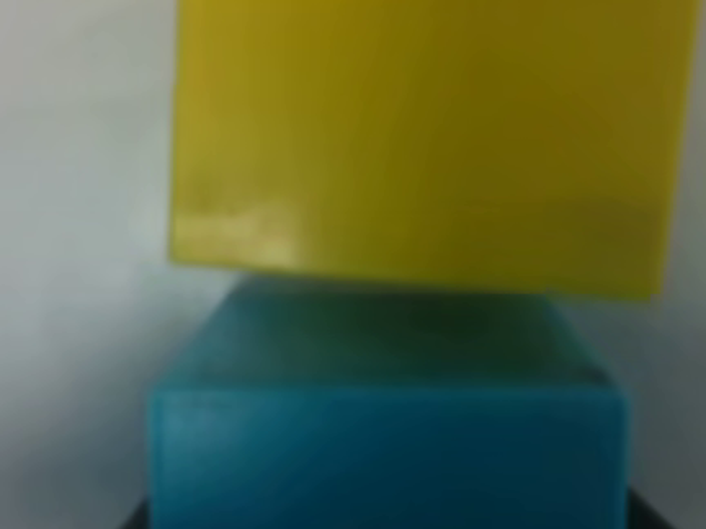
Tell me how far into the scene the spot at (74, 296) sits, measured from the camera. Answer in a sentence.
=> The image puts the spot at (74, 296) at a depth of 12.3 centimetres.
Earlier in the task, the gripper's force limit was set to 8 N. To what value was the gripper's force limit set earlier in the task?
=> 8 N
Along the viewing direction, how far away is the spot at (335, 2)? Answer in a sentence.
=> The image puts the spot at (335, 2) at a depth of 8.5 centimetres.
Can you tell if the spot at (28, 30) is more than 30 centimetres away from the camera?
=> nope
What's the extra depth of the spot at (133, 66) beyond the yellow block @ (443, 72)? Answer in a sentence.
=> Relative to the camera, the spot at (133, 66) is deeper than the yellow block @ (443, 72) by 3.3 centimetres.
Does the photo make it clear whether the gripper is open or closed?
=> No, it is unclear
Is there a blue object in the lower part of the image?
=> Yes, a blue object is visible in the lower part of the image.
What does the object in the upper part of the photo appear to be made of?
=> It appears to be made of smooth, slightly glossy plastic, although this is not certain.
